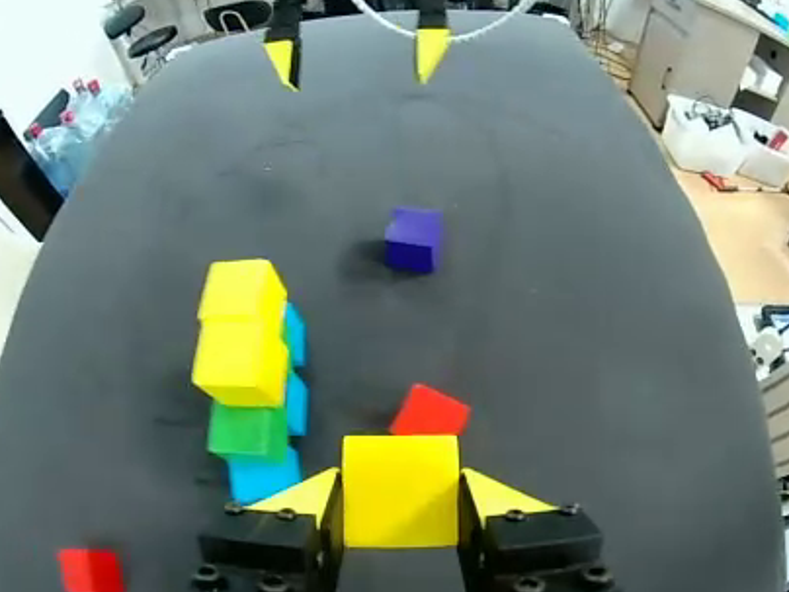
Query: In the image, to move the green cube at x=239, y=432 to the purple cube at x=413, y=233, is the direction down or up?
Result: up
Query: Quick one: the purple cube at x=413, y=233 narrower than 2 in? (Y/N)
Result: Y
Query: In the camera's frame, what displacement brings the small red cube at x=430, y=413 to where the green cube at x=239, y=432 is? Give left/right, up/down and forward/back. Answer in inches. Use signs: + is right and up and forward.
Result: -3.5, -0.2, -1.2
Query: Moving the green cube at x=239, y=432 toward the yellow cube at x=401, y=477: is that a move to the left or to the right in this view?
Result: right
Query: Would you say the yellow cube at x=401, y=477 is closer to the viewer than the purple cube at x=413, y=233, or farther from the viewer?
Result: closer
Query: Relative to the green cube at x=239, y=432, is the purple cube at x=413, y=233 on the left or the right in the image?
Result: right
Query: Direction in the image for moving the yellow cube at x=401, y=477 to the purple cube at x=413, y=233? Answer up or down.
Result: up
